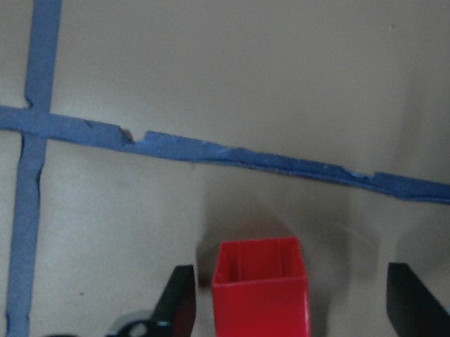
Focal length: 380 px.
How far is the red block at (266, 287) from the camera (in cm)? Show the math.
Real span: about 3.1 cm
Endpoints: (211, 290), (308, 286)
Apparent span = sqrt((308 - 211)^2 + (290 - 286)^2) = 97 px
Depth = focal length * real span / apparent span = 380 * 3.1 / 97 = 12.1 cm
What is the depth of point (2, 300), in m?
0.154
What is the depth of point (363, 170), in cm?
14.9
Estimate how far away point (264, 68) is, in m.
0.143
